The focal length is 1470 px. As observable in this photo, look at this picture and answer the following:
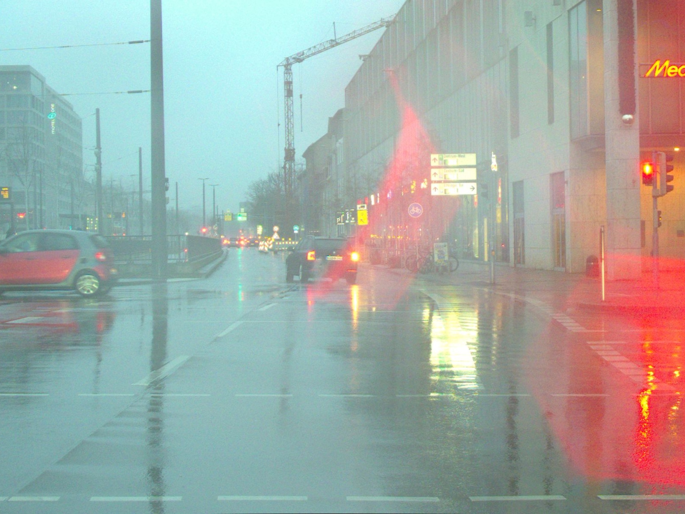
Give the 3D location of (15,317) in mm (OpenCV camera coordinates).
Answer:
(-7353, 1350, 32889)

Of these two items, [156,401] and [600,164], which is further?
[600,164]

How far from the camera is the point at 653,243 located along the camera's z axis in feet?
148

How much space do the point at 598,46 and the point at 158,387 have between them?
36901mm

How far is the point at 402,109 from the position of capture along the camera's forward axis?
5686cm

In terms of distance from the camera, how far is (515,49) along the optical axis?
184ft

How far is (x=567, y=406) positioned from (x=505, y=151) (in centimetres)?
1001

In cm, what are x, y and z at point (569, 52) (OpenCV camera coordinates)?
(865, -771, 5587)

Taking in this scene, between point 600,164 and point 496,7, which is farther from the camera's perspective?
point 496,7

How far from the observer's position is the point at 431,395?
186 feet

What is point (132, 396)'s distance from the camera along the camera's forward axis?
1285 cm

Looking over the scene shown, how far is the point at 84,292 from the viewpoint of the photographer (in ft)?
108

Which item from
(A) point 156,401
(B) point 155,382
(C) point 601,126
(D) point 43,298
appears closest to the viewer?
(A) point 156,401

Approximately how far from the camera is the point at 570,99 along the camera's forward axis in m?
52.8

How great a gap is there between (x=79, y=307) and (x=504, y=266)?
21.8 meters

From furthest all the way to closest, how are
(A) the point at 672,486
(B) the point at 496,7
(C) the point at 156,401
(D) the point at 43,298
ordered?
(B) the point at 496,7
(D) the point at 43,298
(C) the point at 156,401
(A) the point at 672,486

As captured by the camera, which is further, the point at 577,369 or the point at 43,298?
the point at 577,369

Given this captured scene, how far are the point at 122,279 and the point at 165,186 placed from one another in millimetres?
12823

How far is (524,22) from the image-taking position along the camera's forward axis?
61484 mm

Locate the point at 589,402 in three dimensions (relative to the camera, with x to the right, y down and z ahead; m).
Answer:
(9.44, 5.51, 56.09)

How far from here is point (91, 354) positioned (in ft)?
108

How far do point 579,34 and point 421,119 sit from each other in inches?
267

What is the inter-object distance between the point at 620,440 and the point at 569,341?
11317mm
